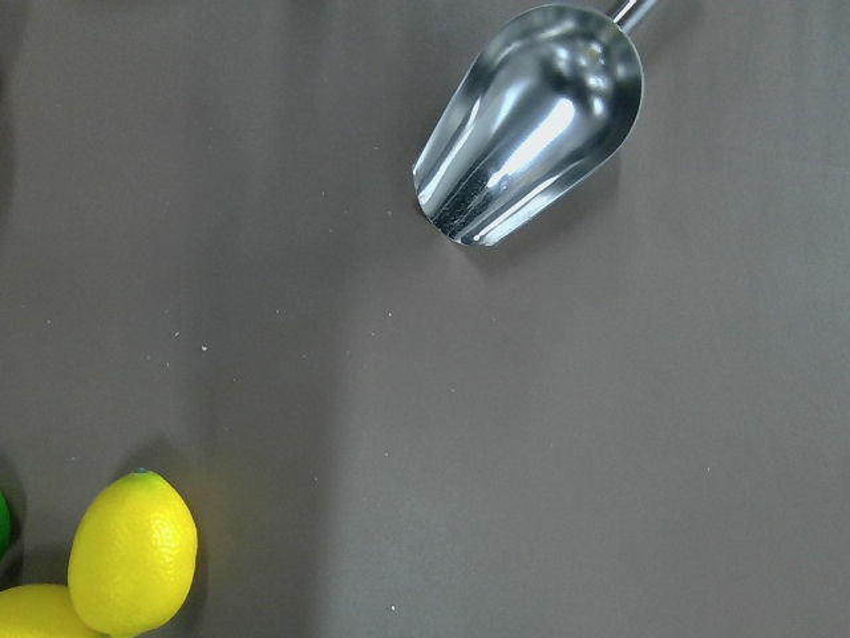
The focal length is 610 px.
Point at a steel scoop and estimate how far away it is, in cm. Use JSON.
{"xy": [545, 106], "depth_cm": 36.0}
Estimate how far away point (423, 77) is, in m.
0.388
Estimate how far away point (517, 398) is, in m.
0.381
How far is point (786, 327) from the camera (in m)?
0.379
